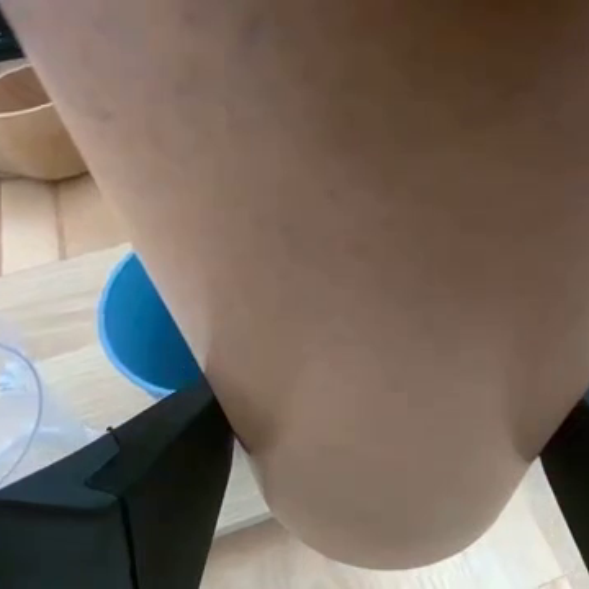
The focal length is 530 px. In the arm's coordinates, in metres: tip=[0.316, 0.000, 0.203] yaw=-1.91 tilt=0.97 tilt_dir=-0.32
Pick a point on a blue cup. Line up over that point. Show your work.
Blue cup: at (141, 337)
Going straight down, the gripper lands at: (361, 560)
Offset right in the picture ≈ -0.091 m
Offset up in the picture ≈ 0.062 m
Picture right, in the arm's axes = (cos(yaw), sin(yaw)) = (cos(-1.91), sin(-1.91)) = (-0.333, -0.943)
Picture up, in the arm's axes = (-sin(yaw), cos(yaw)) = (0.943, -0.333)
Move = offset right × picture right + offset up × picture up = -0.091 × (-0.333, -0.943) + 0.062 × (0.943, -0.333) = (0.089, 0.065) m
New position = tip + move = (0.316, 0.000) + (0.089, 0.065) = (0.405, 0.065) m
Distance to move = √(0.089² + 0.065²) = 0.110 m
Lined up before the move (within 0.02 m)? 0.110 ≥ 0.02, so no
